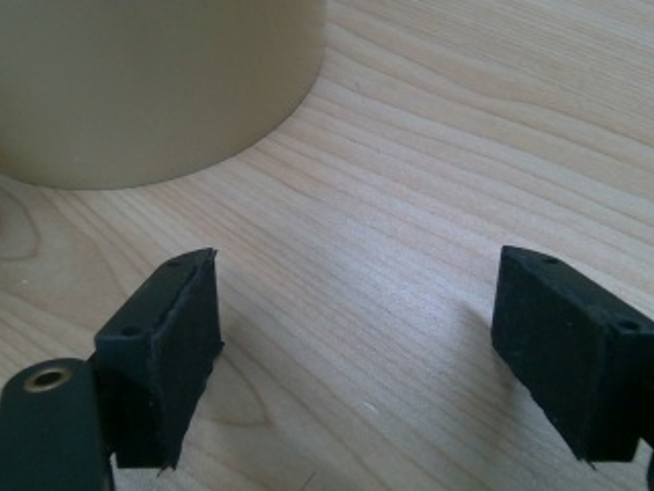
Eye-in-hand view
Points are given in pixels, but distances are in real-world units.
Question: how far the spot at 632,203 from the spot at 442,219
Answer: 5.5 centimeters

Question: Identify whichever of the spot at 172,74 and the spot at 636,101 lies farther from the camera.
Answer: the spot at 636,101

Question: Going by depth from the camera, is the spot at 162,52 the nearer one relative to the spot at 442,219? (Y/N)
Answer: Y

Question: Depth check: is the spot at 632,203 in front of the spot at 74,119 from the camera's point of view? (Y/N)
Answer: N

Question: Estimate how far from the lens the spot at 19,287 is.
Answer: 11.1 centimeters

